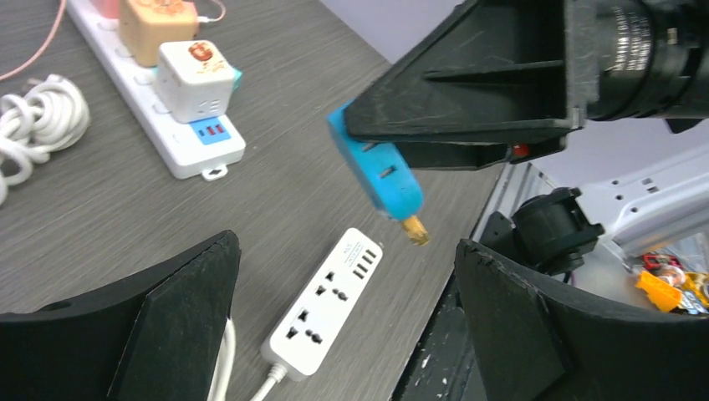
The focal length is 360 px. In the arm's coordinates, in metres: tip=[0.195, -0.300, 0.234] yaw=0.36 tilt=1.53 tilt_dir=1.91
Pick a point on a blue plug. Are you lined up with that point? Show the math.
Blue plug: pixel (380, 172)
Going straight down, the gripper lands at: (240, 365)
Offset right in the image ≈ 0.002 m
Offset up in the image ≈ 0.020 m
Image right, in the arm's axes = (cos(yaw), sin(yaw)) = (cos(0.36), sin(0.36)) = (0.936, 0.352)
Image up, in the arm's axes = (-sin(yaw), cos(yaw)) = (-0.352, 0.936)
Move = offset right · image right + offset up · image up = 0.002 · (0.936, 0.352) + 0.020 · (-0.352, 0.936) = (-0.005, 0.019) m
Goal = tip + move = (0.195, -0.300) + (-0.005, 0.019) = (0.190, -0.281) m
Length of the move = √((-0.005)² + 0.019²) = 0.01965 m
Lined up (within 0.02 m)? 0.01965 < 0.02, so yes
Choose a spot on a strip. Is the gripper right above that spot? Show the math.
Strip: pixel (324, 303)
Going straight down, the gripper lands at: (240, 365)
Offset right in the image ≈ 0.063 m
Offset up in the image ≈ 0.054 m
Image right, in the arm's axes = (cos(yaw), sin(yaw)) = (cos(0.36), sin(0.36)) = (0.936, 0.352)
Image up, in the arm's axes = (-sin(yaw), cos(yaw)) = (-0.352, 0.936)
Move = offset right · image right + offset up · image up = 0.063 · (0.936, 0.352) + 0.054 · (-0.352, 0.936) = (0.040, 0.073) m
Goal = tip + move = (0.195, -0.300) + (0.040, 0.073) = (0.235, -0.227) m
Length of the move = √(0.040² + 0.073²) = 0.083 m
Lined up (within 0.02 m)? 0.083 ≥ 0.02, so no
